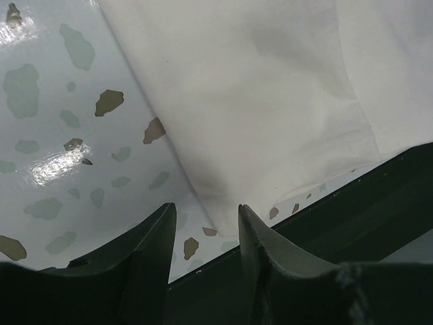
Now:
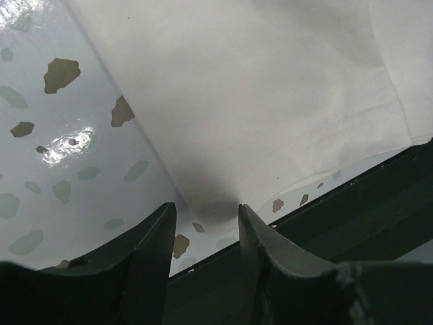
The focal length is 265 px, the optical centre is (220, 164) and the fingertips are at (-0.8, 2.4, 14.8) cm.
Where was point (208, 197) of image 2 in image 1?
[218, 205]
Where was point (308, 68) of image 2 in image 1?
[299, 100]
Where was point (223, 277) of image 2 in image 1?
[226, 278]
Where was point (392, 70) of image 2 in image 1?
[363, 102]
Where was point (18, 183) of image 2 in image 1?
[63, 189]
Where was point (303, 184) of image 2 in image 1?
[295, 194]
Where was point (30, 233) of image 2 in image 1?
[65, 234]
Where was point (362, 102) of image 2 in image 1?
[341, 127]
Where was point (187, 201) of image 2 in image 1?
[202, 208]
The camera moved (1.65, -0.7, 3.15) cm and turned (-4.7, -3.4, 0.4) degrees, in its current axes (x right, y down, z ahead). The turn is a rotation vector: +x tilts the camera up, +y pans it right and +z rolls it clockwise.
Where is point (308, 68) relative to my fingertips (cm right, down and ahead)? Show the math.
Same point in image 1: (299, 100)
Lens distortion: small, but the shift is too small to rely on once the turn is undone
Depth by eye ~ 14.5 cm
Right of the camera = (x - centre x) * depth / focal length = (308 - 220) * 14.5 / 265 = 4.8 cm
Down from the camera = (y - centre y) * depth / focal length = (68 - 164) * 14.5 / 265 = -5.3 cm
From the fingertips = (right, down, depth) - fingertips = (4.8, -5.3, 14.5) - (-0.8, 2.4, 14.8) = (5.6, -7.7, -0.3) cm
Between the fingers? no
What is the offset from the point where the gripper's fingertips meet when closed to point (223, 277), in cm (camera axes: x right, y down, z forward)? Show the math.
Same point in image 1: (226, 278)
Lens distortion: small
Corrected for the turn = (226, 278) rotated by (4.7, 3.4, -0.4) degrees = (242, 253)
Shift in y = 253 - 277 = -24 px
Pixels from centre = 253 - 164 = 89 px
Depth = (focal length * move down - pixels from centre * move ahead) / shift = (265 * (-0.7) - 89 * 3.15) / (-24) = (-185.5 - 280.35) / (-24) = -465.85 / (-24) = 19.4 cm
Right of the camera = (x - centre x) * depth / focal length = (223 - 220) * 19.4 / 265 = 0.2 cm
Down from the camera = (y - centre y) * depth / focal length = (277 - 164) * 19.4 / 265 = 8.3 cm
From the fingertips = (right, down, depth) - fingertips = (0.2, 8.3, 19.4) - (-0.8, 2.4, 14.8) = (1.0, 5.9, 4.6) cm
Between the fingers? no
